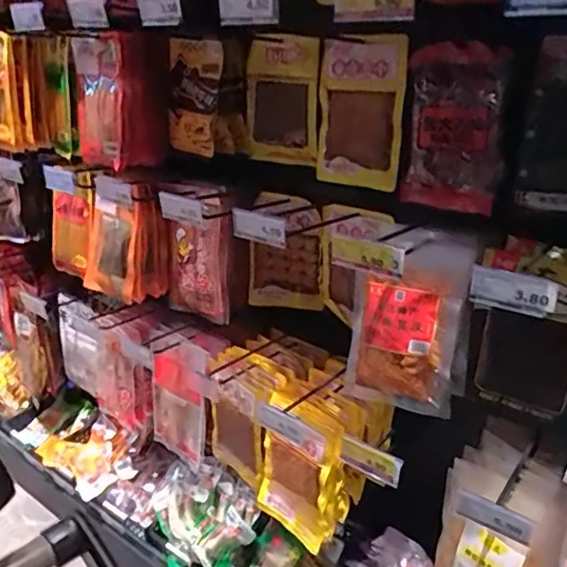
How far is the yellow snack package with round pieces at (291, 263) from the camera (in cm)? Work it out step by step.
Edge pixels: (287, 194), (284, 308)
True size ≈ 23.6 cm
Size in the image = sqrt((287 - 284)^2 + (308 - 194)^2) = 114 px
Focal length ≈ 550 px
Depth = focal length * true size / size in the image = 550 * 23.6 / 114 = 113.9 cm
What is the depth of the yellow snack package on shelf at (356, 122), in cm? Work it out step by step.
Edge pixels: (368, 34), (356, 186)
True size ≈ 26.7 cm
Size in the image = sqrt((368 - 356)^2 + (186 - 34)^2) = 152 px
Depth = focal length * true size / size in the image = 550 * 26.7 / 152 = 96.6 cm
